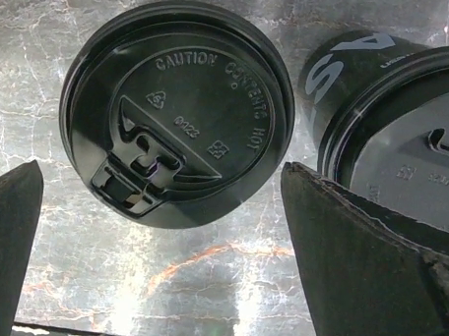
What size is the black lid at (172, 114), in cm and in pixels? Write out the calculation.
Physical size ~ 8.4 cm
Edge pixels: (84, 181), (269, 42)
Size in pixels = sqrt((269 - 84)**2 + (181 - 42)**2) = 231 px
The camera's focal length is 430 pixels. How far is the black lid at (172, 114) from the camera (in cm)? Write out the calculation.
Depth = focal length * physical size / size in pixels = 430 * 8.4 / 231 = 15.6 cm
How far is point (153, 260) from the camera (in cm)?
32.0
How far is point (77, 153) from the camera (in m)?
0.155
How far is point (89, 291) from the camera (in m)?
0.333
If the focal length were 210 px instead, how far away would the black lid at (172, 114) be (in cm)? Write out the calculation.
Depth = focal length * physical size / size in pixels = 210 * 8.4 / 231 = 7.6 cm
